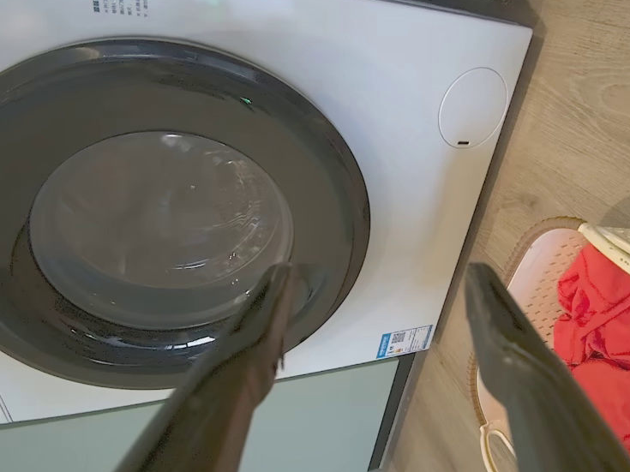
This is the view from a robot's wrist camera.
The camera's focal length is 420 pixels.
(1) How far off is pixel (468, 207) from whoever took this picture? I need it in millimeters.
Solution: Pixel (468, 207) sits 659 millimetres from the camera.
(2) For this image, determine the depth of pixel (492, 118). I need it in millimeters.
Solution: The camera is separated from pixel (492, 118) by 574 millimetres.
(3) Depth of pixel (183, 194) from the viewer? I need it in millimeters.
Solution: The camera sees pixel (183, 194) at a depth of 544 millimetres.
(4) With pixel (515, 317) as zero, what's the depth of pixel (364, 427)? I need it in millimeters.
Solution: In this image, pixel (364, 427) is behind pixel (515, 317) by roughly 876 millimetres.
